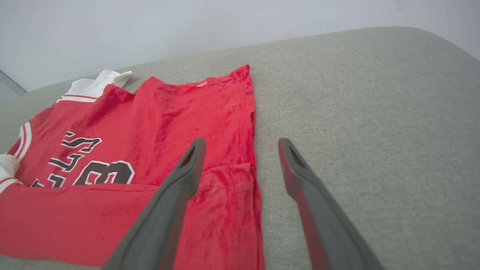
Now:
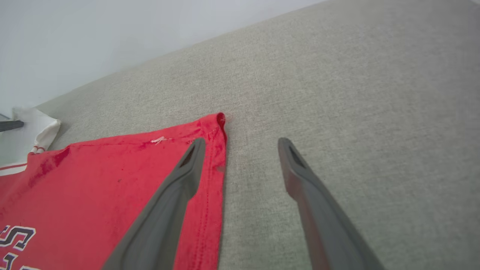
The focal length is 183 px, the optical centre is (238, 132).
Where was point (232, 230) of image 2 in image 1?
[267, 176]
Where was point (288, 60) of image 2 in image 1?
[312, 67]
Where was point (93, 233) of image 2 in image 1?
[143, 173]
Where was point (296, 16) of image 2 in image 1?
[318, 38]
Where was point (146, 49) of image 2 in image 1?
[177, 49]
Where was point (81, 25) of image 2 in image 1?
[125, 18]
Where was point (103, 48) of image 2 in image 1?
[139, 42]
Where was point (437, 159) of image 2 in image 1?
[423, 142]
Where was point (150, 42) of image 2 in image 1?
[182, 44]
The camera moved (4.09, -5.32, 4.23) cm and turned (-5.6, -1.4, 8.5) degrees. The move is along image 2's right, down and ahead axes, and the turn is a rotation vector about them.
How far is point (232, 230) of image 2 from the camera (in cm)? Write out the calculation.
In image 1: (267, 176)
Lens distortion: small
With the camera's turn undone = (267, 176) rotated by (5.6, 1.4, -8.5) degrees = (276, 153)
Shift in y = 153 − 230 = -77 px
Pixels from centre = 153 − 132 = 21 px
Depth = (focal length × move down − pixels from centre × move ahead) / shift = (183 × (-5.32) − 21 × 4.23) / (-77) = (-973.56 − 88.83) / (-77) = -1062.39 / (-77) = 13.8 cm
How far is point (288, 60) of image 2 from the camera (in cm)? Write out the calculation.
In image 1: (312, 67)
Lens distortion: small
With the camera's turn undone = (312, 67) rotated by (5.6, 1.4, -8.5) degrees = (308, 34)
Shift in y = 34 − 60 = -26 px
Pixels from centre = 34 − 132 = -98 px
Depth = (focal length × move down − pixels from centre × move ahead) / shift = (183 × (-5.32) − (-98) × 4.23) / (-26) = (-973.56 − (-414.54)) / (-26) = -559.02 / (-26) = 21.5 cm
